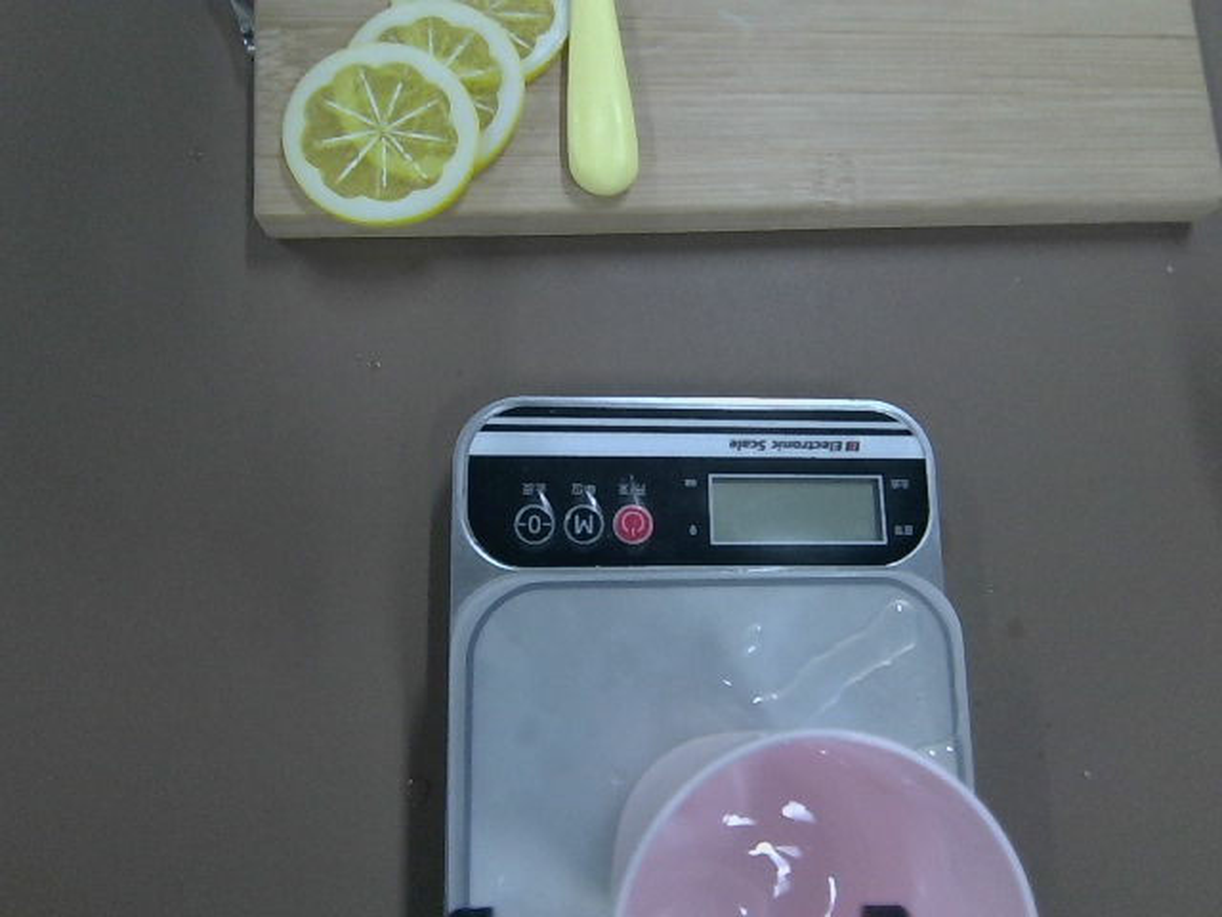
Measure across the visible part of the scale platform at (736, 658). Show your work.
True size ~ 14.2 cm
Opposite edges: (451, 658), (963, 658)
Apparent size = 963 - 451 = 512 px
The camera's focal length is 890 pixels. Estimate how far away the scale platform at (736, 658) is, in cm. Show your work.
Depth = focal length * true size / apparent size = 890 * 14.2 / 512 = 24.7 cm
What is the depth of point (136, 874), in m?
0.252
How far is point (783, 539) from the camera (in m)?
0.267
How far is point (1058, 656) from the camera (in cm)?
29.2
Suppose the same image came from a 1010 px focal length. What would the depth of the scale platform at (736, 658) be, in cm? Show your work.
Depth = focal length * true size / apparent size = 1010 * 14.2 / 512 = 28.0 cm
